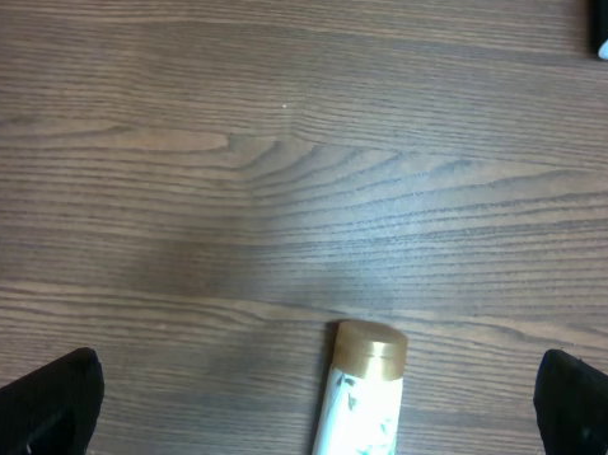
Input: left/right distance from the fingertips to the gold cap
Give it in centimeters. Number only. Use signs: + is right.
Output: 3.6
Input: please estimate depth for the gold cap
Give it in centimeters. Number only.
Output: 26.0
